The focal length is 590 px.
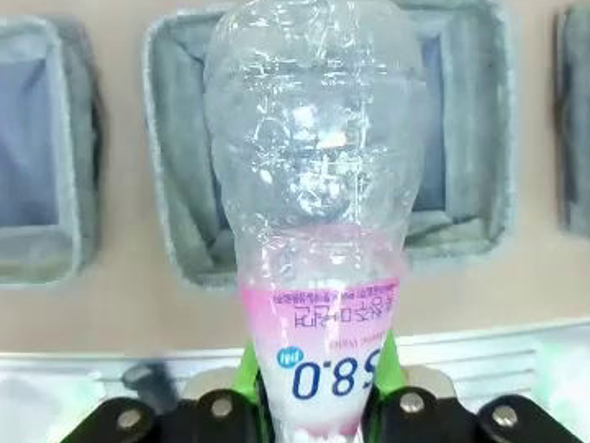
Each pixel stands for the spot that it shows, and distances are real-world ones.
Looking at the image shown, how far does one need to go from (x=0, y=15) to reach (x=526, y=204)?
0.534 metres

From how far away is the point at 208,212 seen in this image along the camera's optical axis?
52.4 centimetres

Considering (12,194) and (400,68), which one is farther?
(12,194)

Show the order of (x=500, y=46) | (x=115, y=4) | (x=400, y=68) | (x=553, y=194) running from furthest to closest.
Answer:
(x=553, y=194) > (x=115, y=4) > (x=500, y=46) > (x=400, y=68)

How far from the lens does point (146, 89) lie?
0.420m

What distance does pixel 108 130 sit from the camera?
0.517 m

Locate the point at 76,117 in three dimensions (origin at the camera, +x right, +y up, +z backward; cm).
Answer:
(-17.7, 8.2, -45.3)

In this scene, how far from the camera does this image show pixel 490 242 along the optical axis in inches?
19.31

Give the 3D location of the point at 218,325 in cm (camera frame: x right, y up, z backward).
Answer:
(-7.4, -10.2, -57.1)

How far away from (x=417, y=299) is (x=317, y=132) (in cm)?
48.9

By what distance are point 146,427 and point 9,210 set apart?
491 mm

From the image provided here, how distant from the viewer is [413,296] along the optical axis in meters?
0.570

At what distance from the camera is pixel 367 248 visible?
0.109 m

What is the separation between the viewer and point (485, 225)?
1.671 feet

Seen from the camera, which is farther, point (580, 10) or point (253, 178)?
point (580, 10)

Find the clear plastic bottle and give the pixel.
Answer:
(315, 155)

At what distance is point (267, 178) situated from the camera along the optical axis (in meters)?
0.108

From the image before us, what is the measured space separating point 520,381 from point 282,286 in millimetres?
755
